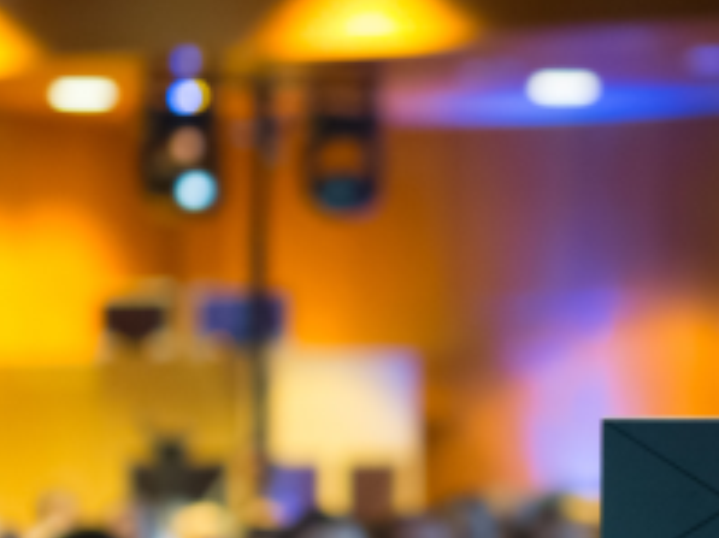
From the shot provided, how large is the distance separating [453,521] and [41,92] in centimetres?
464

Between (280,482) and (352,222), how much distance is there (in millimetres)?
2969

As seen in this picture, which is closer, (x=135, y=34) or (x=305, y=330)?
(x=135, y=34)

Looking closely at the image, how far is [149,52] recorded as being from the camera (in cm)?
1083

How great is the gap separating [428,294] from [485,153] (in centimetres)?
88

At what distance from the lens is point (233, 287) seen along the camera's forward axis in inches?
557

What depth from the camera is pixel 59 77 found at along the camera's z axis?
11690mm

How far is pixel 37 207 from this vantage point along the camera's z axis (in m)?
13.5

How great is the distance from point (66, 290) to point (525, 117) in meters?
2.79

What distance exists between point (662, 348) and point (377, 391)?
1548 mm

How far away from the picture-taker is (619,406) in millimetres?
12777

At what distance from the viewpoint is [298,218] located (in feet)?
46.1

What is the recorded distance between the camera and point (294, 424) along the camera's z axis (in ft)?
39.1

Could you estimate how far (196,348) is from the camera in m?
12.0

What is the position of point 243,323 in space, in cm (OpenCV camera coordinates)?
(-57, 27, 1210)

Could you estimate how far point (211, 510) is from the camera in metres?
9.44

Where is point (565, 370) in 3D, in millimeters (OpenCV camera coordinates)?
(1127, 555, 13013)

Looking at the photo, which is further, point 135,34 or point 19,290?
point 19,290

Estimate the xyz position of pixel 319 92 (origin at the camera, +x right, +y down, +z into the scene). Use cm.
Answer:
(-18, -82, 1115)

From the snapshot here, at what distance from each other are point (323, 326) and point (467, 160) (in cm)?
133
